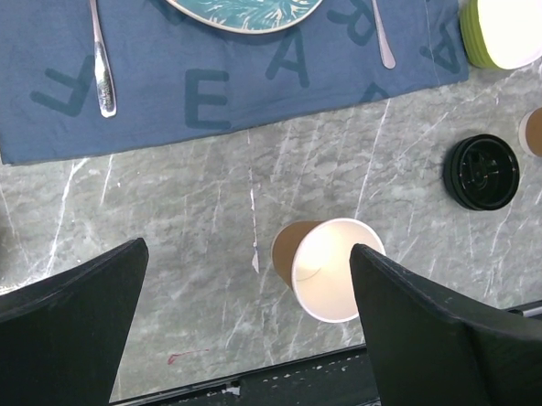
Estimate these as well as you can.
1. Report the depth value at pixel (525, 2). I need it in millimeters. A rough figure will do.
about 416 mm
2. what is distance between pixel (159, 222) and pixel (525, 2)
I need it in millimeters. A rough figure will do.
about 473 mm
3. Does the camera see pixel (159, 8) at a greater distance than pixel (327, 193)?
no
